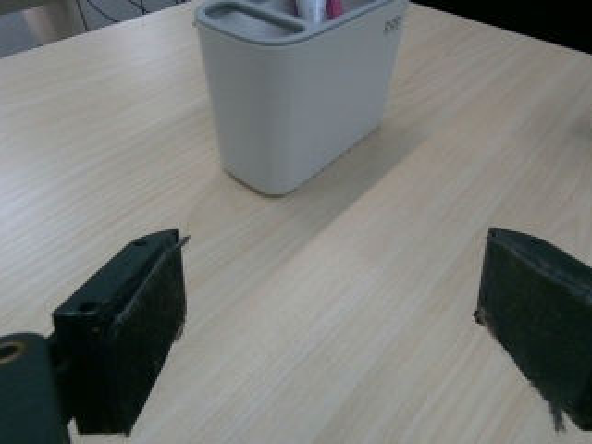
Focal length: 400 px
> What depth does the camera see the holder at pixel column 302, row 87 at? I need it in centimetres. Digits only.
22.7
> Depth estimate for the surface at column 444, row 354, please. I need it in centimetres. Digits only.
20.8
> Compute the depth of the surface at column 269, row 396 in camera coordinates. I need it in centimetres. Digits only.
19.1
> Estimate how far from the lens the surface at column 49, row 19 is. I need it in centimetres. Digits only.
166.9
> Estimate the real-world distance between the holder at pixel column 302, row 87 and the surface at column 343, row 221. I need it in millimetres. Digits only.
93
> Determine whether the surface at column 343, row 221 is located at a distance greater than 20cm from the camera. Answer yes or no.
Yes.
